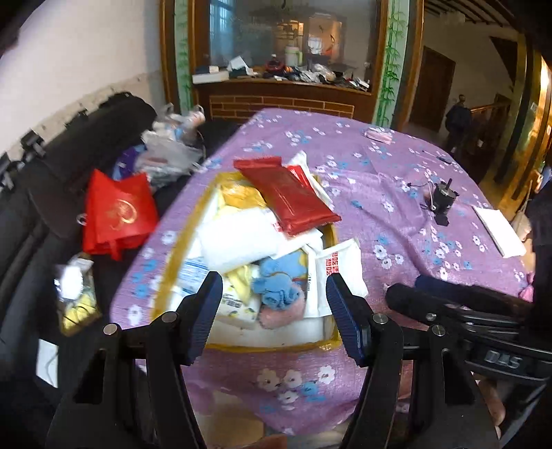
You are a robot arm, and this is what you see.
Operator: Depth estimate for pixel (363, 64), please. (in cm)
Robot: 104.2
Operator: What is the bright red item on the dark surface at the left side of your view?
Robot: It is a shiny red bag or packet.
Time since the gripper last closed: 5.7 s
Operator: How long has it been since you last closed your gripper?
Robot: 5.7 seconds
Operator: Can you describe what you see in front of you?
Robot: A yellow-edged bin full of assorted packages sits on a table with a purple floral cloth, with black gripper fingers in front and more packages on a dark surface to the left.
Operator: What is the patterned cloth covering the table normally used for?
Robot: Covering and protecting a table
